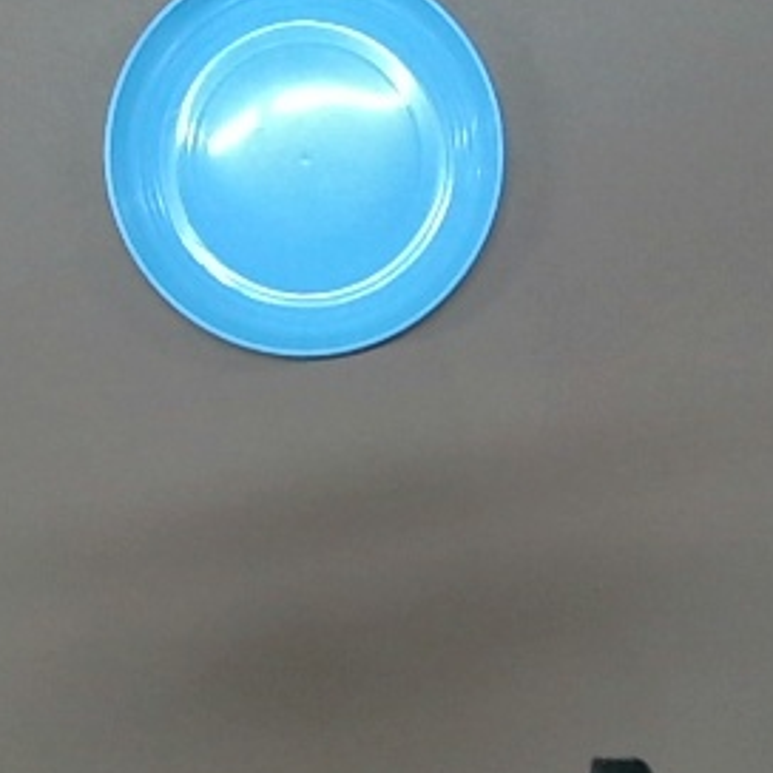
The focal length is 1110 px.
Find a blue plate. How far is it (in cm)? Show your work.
Pixel: (308, 149)
Endpoints: (163, 12), (444, 294)
Apparent span = √((444 − 163)² + (294 − 12)²) = 398 px
True span ≈ 19.6 cm
Depth = focal length × true span ÷ apparent span = 1110 × 19.6 ÷ 398 = 54.7 cm
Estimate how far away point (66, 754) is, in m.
0.601
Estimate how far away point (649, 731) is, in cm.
59.6
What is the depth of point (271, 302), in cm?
56.6
